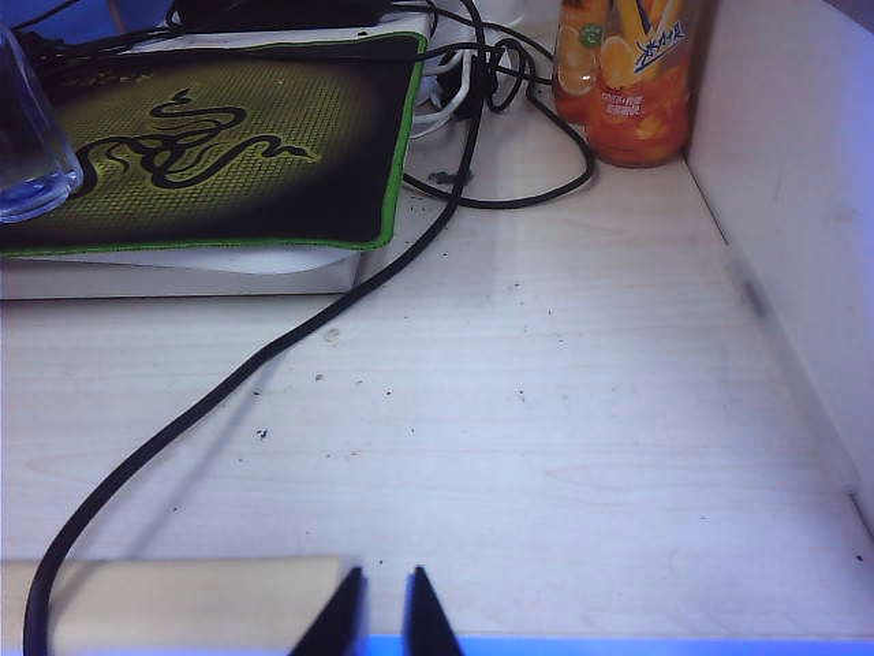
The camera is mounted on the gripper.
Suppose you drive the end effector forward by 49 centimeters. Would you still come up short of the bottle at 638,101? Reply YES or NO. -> NO
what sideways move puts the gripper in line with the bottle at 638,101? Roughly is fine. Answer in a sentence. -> The horizontal offset in the image from the tool tip to the bottle at 638,101 is 12 centimeters to the right.
